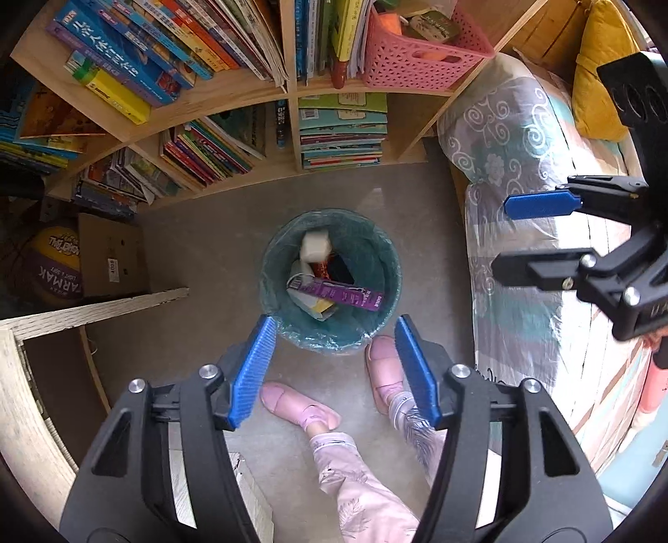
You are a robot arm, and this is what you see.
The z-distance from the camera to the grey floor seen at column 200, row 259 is 26.0 inches.
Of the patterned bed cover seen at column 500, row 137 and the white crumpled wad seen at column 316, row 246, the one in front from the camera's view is the patterned bed cover.
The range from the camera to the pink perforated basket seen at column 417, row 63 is 10.4 inches.
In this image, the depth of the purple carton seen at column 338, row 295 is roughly 20.2 inches.
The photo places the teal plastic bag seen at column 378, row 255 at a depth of 19.2 inches.
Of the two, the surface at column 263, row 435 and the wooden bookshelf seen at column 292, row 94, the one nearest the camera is the wooden bookshelf seen at column 292, row 94.
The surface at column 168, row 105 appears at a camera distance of 11.7 inches.
